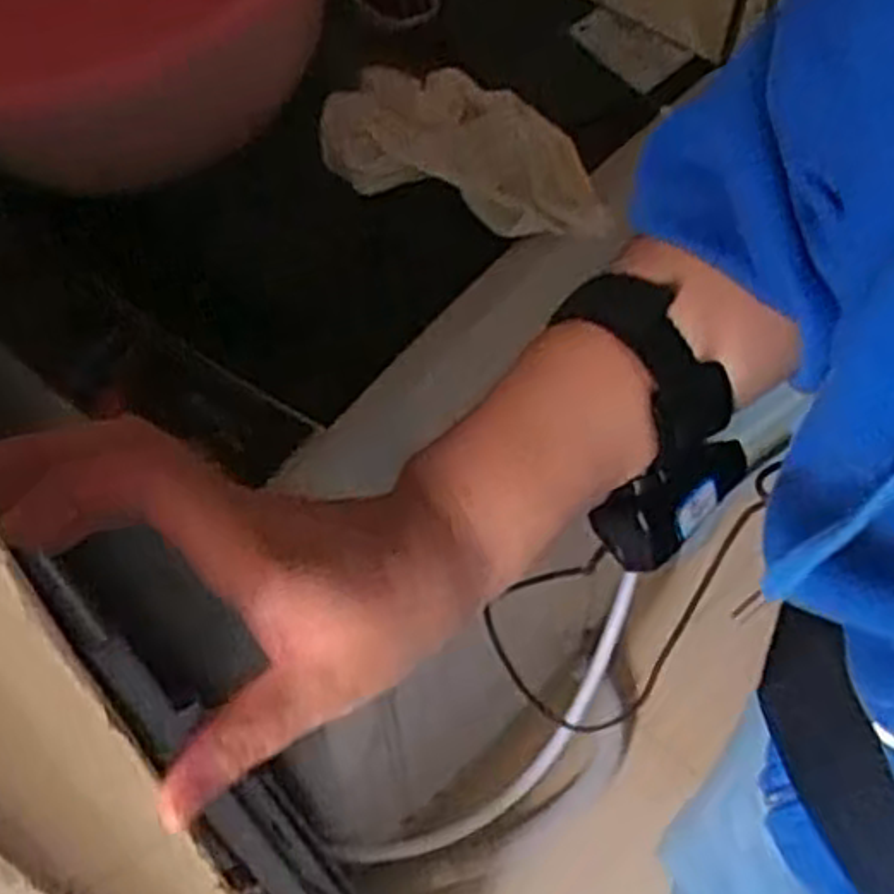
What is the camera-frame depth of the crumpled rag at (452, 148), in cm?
75.2
